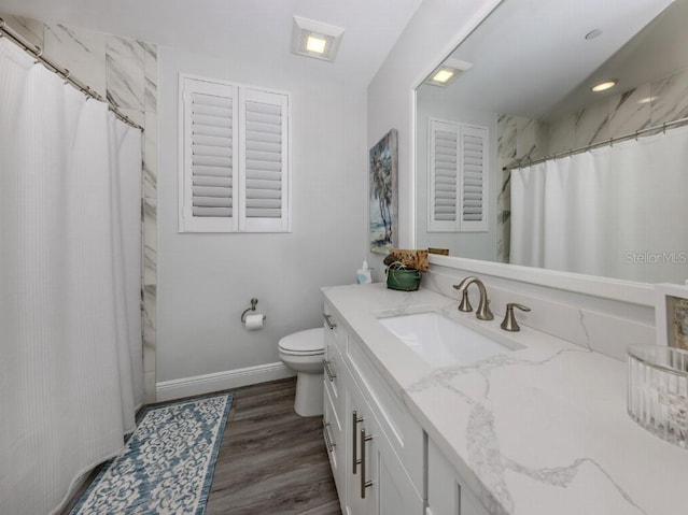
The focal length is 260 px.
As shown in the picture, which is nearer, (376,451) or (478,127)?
(376,451)

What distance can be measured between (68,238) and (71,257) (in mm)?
81

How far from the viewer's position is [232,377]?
1.92 meters

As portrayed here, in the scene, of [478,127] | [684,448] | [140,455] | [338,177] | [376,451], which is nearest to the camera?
[684,448]

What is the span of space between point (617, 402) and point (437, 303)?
68cm

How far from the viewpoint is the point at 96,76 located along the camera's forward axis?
163cm

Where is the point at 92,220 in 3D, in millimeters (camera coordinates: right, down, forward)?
(-1132, -165, 1180)

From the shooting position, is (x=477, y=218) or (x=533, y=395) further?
(x=477, y=218)

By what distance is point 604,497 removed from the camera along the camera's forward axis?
29 cm

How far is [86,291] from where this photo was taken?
1151mm

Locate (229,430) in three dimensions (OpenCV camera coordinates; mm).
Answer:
(-652, 992, 1499)

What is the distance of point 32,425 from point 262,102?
2050 millimetres

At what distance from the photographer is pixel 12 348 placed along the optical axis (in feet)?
2.95

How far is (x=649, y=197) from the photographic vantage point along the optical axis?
58 cm

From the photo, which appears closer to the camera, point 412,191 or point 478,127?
point 478,127

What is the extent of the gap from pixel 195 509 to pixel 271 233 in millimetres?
1515

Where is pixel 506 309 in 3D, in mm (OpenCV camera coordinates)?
(527, 167, 843)

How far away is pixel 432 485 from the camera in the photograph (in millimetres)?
445

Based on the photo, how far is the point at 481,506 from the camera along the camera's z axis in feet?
1.11

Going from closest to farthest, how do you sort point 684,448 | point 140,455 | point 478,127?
point 684,448 < point 478,127 < point 140,455

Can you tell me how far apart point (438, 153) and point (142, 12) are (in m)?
1.81

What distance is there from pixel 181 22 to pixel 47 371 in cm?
188

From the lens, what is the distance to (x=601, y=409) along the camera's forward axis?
44 cm
